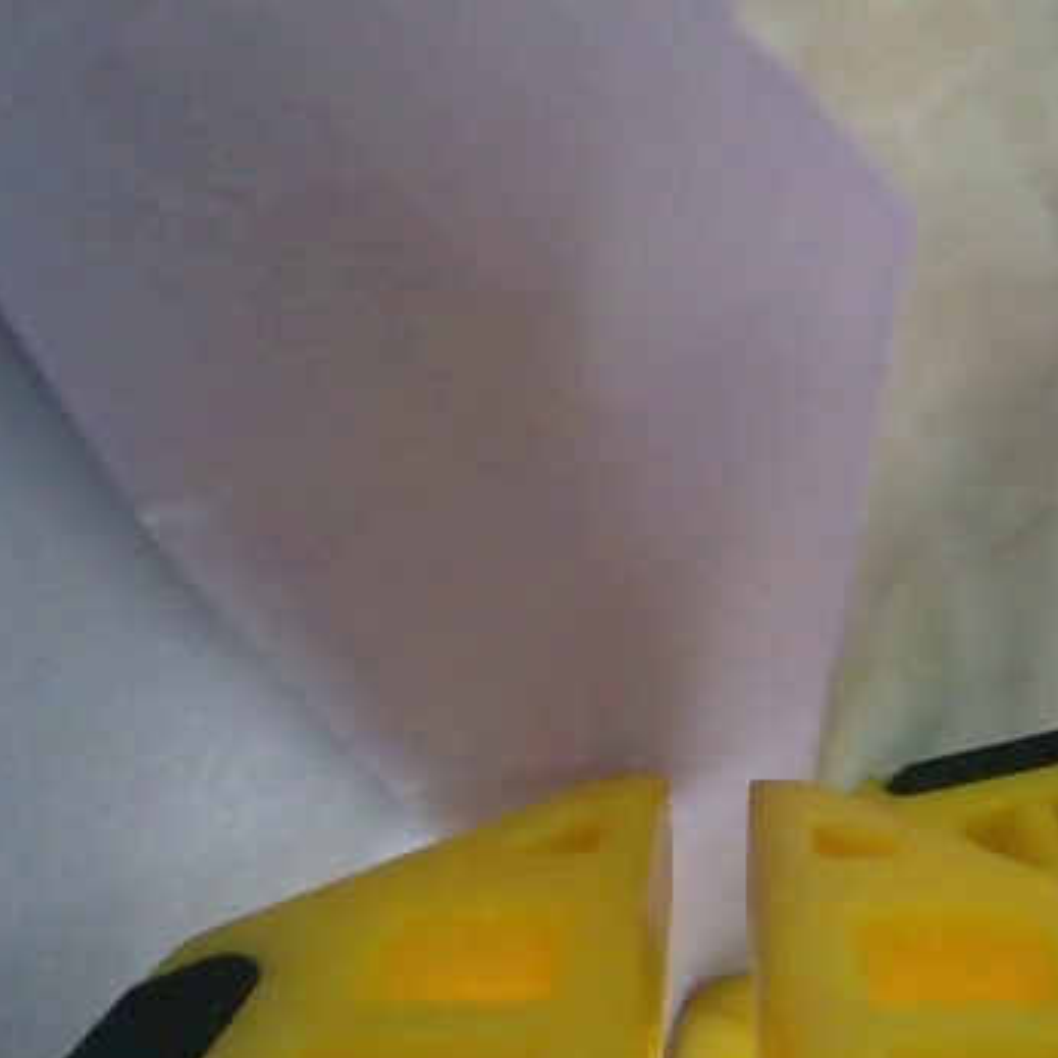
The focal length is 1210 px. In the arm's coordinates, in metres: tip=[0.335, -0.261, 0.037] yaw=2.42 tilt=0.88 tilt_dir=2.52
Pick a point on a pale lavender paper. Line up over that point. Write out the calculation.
Pale lavender paper: pixel (454, 282)
Going straight down, the gripper lands at: (536, 734)
Offset right in the image ~ -0.005 m
Offset up in the image ~ 0.042 m
Image right, in the arm's axes = (cos(yaw), sin(yaw)) = (cos(2.42), sin(2.42)) = (-0.751, 0.661)
Image up, in the arm's axes = (-sin(yaw), cos(yaw)) = (-0.661, -0.751)
Move = offset right * image right + offset up * image up = -0.005 * (-0.751, 0.661) + 0.042 * (-0.661, -0.751) = (-0.024, -0.035) m
Goal = tip + move = (0.335, -0.261) + (-0.024, -0.035) = (0.311, -0.296) m
Length of the move = sqrt((-0.024)**2 + (-0.035)**2) = 0.042 m
Lined up already (within 0.02 m)? 0.042 >= 0.02, so no
